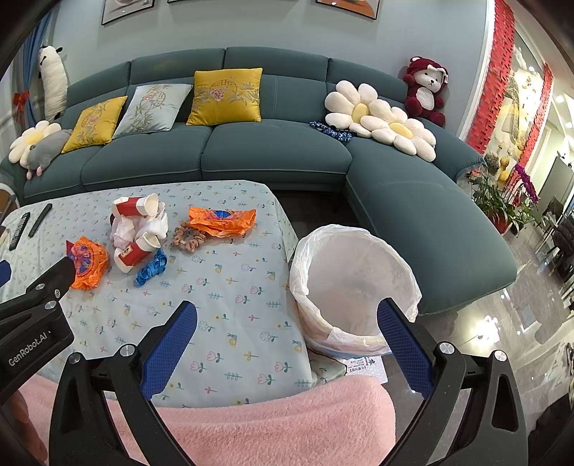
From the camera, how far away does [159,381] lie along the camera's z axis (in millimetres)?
64

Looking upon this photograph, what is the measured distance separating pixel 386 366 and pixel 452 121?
179.6cm

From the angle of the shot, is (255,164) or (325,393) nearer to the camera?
(325,393)

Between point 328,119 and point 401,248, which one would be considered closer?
point 401,248

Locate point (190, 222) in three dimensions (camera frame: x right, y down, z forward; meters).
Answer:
(-0.194, -0.037, 0.411)

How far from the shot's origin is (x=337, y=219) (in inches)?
49.26

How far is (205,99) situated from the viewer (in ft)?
3.332

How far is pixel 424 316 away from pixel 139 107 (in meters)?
1.645

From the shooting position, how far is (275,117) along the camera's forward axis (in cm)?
122.4

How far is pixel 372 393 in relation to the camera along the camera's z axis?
219 mm

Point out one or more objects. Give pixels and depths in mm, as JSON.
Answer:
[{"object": "pink fleece", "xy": [272, 422], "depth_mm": 183}, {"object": "white bag", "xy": [353, 283], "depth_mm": 541}]

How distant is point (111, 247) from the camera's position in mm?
377

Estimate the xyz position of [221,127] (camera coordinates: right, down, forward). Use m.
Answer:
(-0.359, -0.613, 1.045)

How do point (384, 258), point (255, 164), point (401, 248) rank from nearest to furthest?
point (384, 258) → point (401, 248) → point (255, 164)

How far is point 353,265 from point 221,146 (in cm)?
76.7

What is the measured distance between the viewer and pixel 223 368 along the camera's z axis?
0.875ft

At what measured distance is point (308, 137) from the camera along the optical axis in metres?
1.024

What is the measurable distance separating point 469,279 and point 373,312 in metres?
0.372
